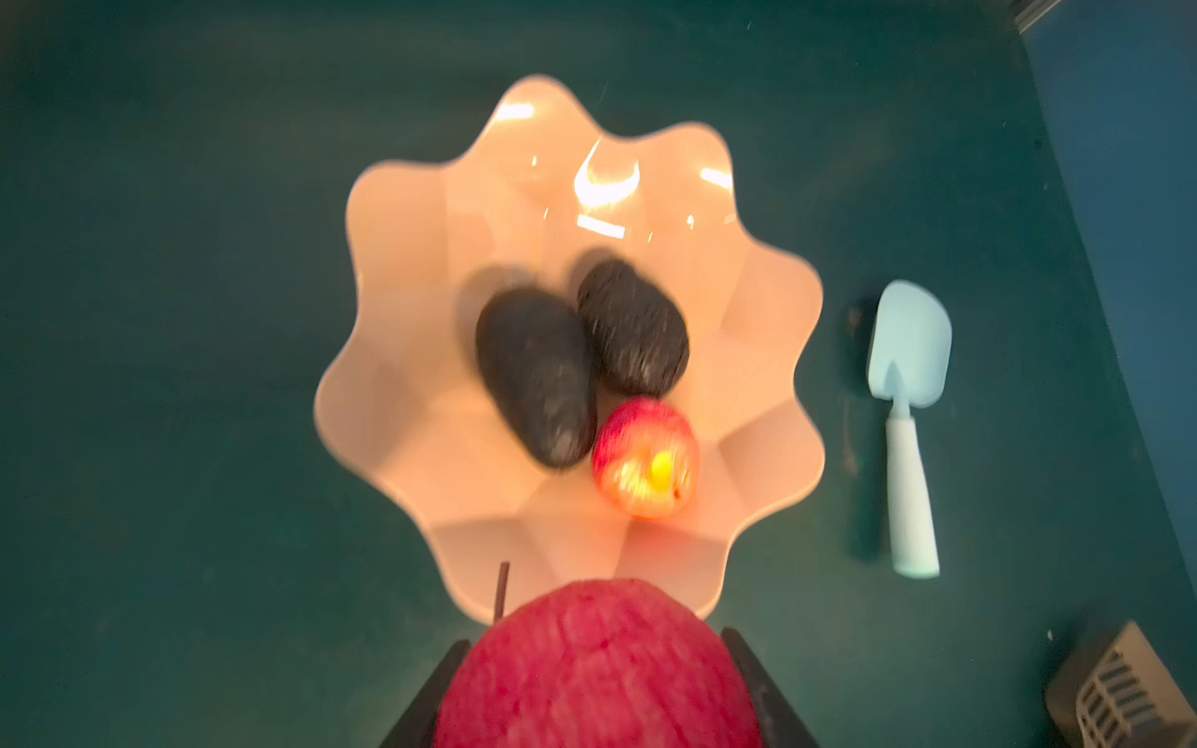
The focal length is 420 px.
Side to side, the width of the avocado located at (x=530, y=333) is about 5 centimetres.
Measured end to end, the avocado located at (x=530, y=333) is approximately 8 centimetres.
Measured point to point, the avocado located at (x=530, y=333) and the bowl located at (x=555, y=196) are 8 centimetres apart.
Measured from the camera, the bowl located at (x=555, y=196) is 23 centimetres away.
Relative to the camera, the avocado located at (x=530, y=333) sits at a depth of 19 centimetres.
